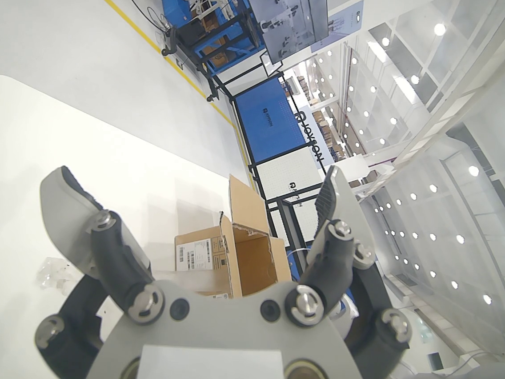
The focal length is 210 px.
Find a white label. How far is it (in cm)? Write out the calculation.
Position in the image: (192, 256)
Edge pixels: (193, 242), (194, 270)
Apparent size = √((194 - 193)² + (270 - 242)²) = 28 px
True size ≈ 5.9 cm
Depth = focal length × true size / apparent size = 210 × 5.9 / 28 = 44.2 cm
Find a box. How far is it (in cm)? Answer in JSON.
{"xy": [243, 260], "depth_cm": 71.7}
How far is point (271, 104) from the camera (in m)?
3.936
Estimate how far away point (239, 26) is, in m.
2.753
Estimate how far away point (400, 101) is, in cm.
452.7
